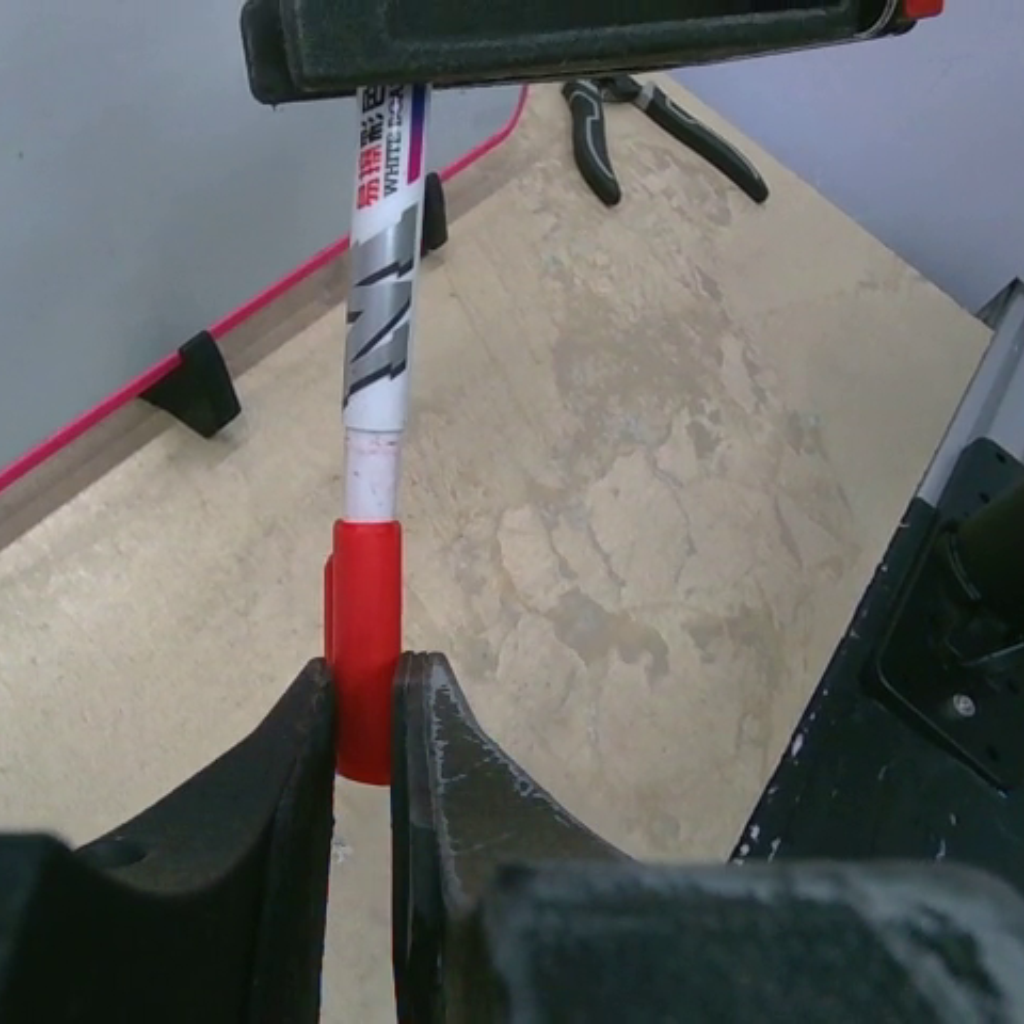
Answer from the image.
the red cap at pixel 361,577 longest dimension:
3.9 centimetres.
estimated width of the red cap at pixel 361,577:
1.1 centimetres.
